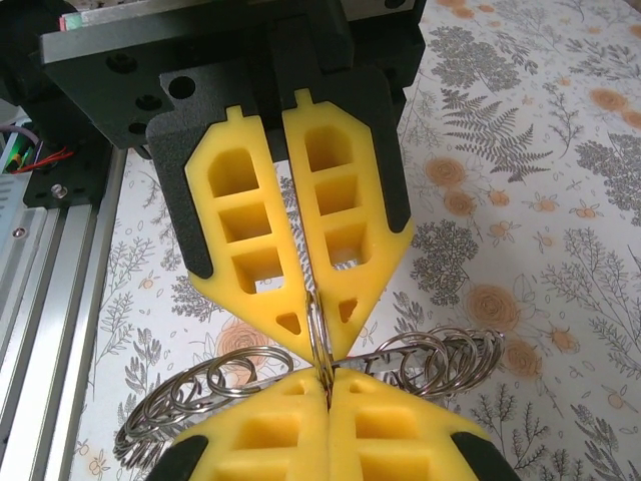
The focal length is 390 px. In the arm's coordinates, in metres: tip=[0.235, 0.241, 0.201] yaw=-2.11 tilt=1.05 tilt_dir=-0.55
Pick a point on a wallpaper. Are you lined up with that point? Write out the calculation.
Wallpaper: pixel (519, 129)
Going straight down, the gripper lands at: (322, 467)
Gap right in the image ≈ 0.218 m
Gap up in the image ≈ 0.317 m
Image right, in the arm's axes = (cos(yaw), sin(yaw)) = (cos(-2.11), sin(-2.11)) = (-0.513, -0.858)
Image up, in the arm's axes = (-sin(yaw), cos(yaw)) = (0.858, -0.513)
Move = gap right * image right + gap up * image up = 0.218 * (-0.513, -0.858) + 0.317 * (0.858, -0.513) = (0.160, -0.350) m
Goal = tip + move = (0.235, 0.241) + (0.160, -0.350) = (0.395, -0.109) m
Length of the move = sqrt(0.160^2 + (-0.350)^2) = 0.385 m
Lined up (within 0.02 m)? 0.385 >= 0.02, so no
